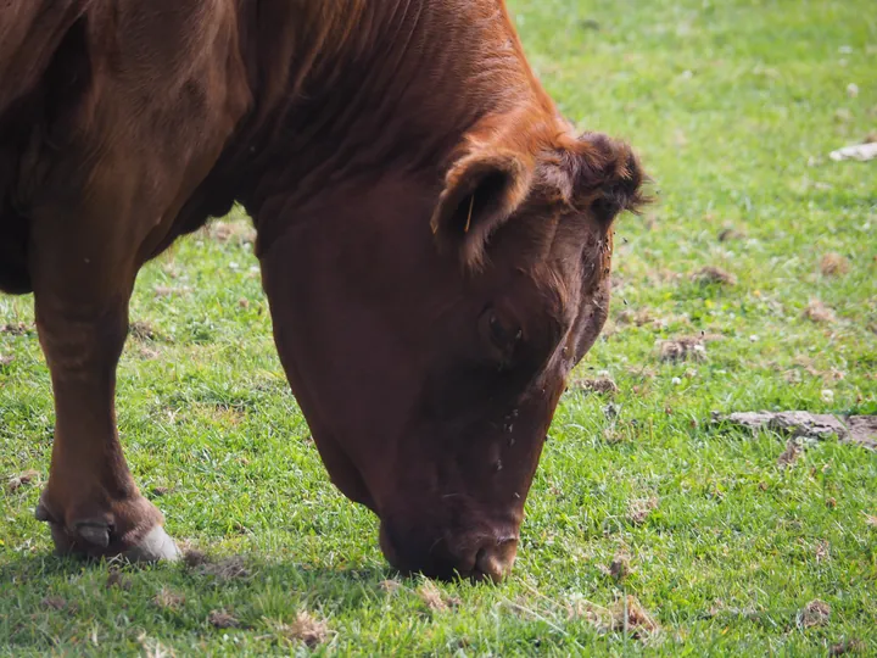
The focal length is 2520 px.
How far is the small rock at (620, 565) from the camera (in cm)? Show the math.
Edge pixels: (619, 553), (619, 581)
Actual span ≈ 8.8 cm
Apparent span = 581 − 553 = 28 px
Depth = focal length × actual span / apparent span = 2520 × 8.8 / 28 = 792.0 cm
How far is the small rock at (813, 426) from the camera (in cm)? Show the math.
Edge pixels: (771, 420), (847, 427)
Actual span ≈ 32.1 cm
Apparent span = √((847 − 771)² + (427 − 420)²) = 76 px
Depth = focal length × actual span / apparent span = 2520 × 32.1 / 76 = 1064.4 cm
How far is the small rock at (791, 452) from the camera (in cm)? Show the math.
Edge pixels: (796, 440), (780, 467)
Actual span ≈ 12.5 cm
Apparent span = √((796 − 780)² + (467 − 440)²) = 31 px
Depth = focal length × actual span / apparent span = 2520 × 12.5 / 31 = 1016.1 cm
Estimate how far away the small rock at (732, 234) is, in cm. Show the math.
Edge pixels: (717, 239), (744, 233)
Actual span ≈ 16.4 cm
Apparent span = √((744 − 717)² + (239 − 233)²) = 28 px
Depth = focal length × actual span / apparent span = 2520 × 16.4 / 28 = 1476.0 cm
